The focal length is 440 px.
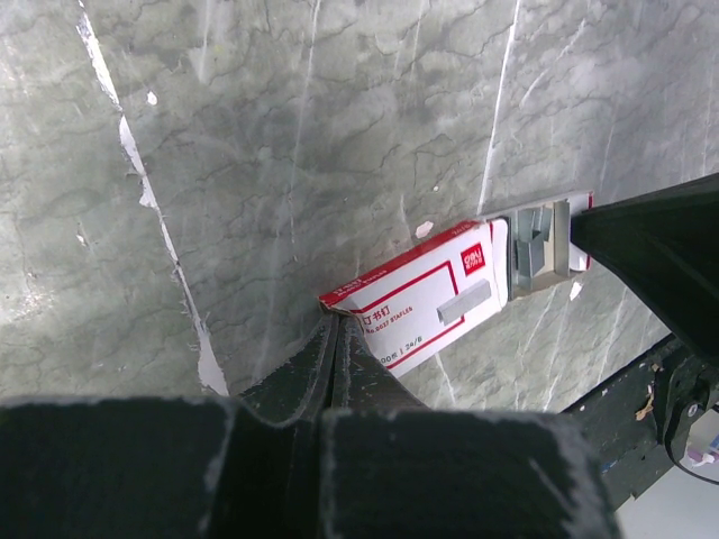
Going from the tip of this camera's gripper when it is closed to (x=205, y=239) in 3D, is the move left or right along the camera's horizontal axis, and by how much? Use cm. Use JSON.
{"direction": "left", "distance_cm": 3.7}

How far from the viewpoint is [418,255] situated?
0.504ft

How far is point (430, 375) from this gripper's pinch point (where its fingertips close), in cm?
5.7

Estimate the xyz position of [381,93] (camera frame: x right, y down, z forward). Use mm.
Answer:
(7, -57, 140)

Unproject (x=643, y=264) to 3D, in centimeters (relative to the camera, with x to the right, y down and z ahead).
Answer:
(11.3, -0.3, 17.3)

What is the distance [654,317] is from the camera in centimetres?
27.1

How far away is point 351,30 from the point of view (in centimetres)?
13.0

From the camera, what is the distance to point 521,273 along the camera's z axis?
0.190 m

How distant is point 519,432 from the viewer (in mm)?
33

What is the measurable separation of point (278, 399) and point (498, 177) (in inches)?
5.23

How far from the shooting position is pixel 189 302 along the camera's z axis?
127 mm

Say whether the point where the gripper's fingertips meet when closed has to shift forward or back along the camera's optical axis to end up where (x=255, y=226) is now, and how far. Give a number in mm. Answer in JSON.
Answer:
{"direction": "back", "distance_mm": 19}

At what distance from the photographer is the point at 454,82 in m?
0.152

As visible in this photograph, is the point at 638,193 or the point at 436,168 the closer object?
the point at 436,168

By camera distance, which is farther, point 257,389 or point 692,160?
point 692,160

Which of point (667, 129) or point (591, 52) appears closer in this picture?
point (591, 52)

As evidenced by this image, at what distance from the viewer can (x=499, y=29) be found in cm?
15.6

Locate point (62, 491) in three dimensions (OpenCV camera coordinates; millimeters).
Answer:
(-21, 15, 30)

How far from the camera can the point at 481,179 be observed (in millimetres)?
170

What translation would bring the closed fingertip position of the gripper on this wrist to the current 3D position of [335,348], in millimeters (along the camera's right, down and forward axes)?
(0, 2, -38)

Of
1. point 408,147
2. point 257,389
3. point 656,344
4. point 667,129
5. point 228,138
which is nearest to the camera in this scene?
point 257,389

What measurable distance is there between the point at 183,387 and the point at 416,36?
13.2cm

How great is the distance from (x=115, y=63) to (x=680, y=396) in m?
0.371

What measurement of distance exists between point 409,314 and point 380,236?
0.097ft

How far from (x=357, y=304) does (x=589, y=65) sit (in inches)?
5.66

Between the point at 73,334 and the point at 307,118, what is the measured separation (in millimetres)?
87

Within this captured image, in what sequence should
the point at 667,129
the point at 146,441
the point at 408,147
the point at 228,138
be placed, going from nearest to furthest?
the point at 146,441
the point at 228,138
the point at 408,147
the point at 667,129
